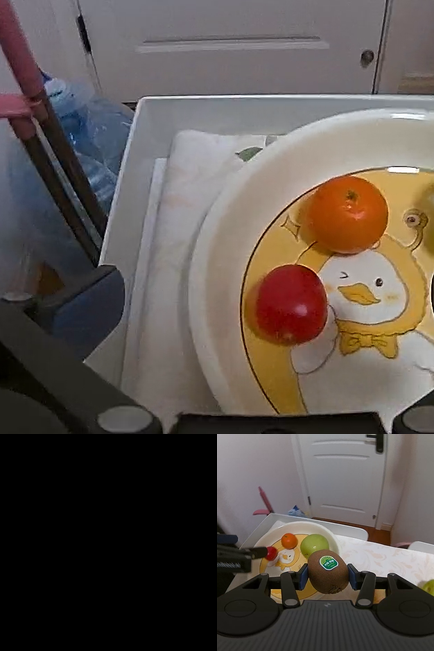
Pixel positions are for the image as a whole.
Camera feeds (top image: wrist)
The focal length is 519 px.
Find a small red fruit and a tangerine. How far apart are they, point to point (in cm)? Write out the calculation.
Small red fruit: pixel (290, 304), depth ≈ 19.8 cm
Tangerine: pixel (346, 214), depth ≈ 22.5 cm
Offset in the image plane ≈ 4.1 cm
Depth offset = 22.5 − 19.8 = 2.7 cm
Straight-line distance = √(offset in the image plane² + depth offset²) = √(4.1² + 2.7²) = 4.9 cm
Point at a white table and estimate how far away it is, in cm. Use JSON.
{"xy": [354, 105], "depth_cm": 27.0}
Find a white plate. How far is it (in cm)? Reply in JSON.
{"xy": [215, 227], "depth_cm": 21.6}
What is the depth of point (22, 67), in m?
0.359
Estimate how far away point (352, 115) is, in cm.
26.2
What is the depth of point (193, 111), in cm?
27.4
